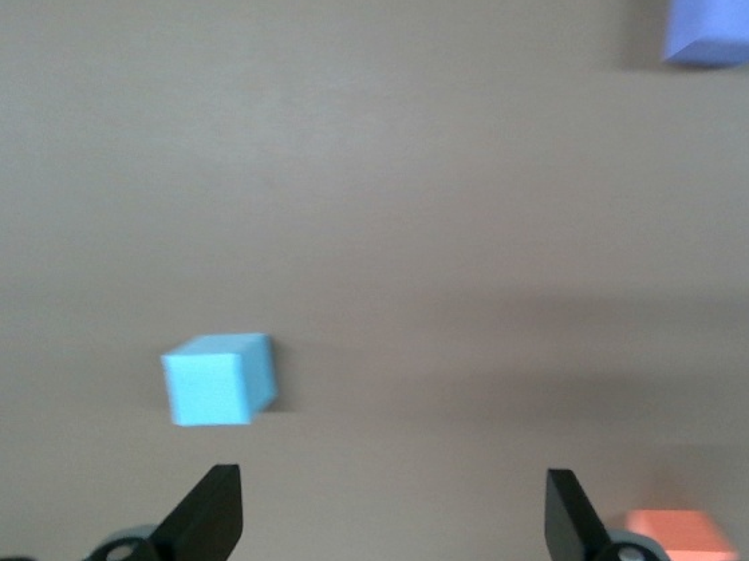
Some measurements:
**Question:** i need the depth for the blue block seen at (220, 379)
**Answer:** 40.1 centimetres

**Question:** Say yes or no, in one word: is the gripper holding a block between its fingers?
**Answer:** No

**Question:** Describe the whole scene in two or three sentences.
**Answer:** Three colored blocks sit far apart on a plain grayish surface: a light blue one on the left, a darker blue one in the top right corner and an orange one at the bottom right. Two black gripper fingers reach in from the bottom edge. The image is slightly blurry, with soft shadows on the surface.

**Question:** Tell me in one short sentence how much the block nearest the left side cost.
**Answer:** I can't tell its cost from the photo.

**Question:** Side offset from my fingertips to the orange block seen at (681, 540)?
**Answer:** 22.3 centimetres right

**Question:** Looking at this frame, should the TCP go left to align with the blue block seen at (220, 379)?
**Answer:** Yes

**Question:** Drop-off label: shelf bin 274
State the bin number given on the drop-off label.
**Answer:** Bin 274

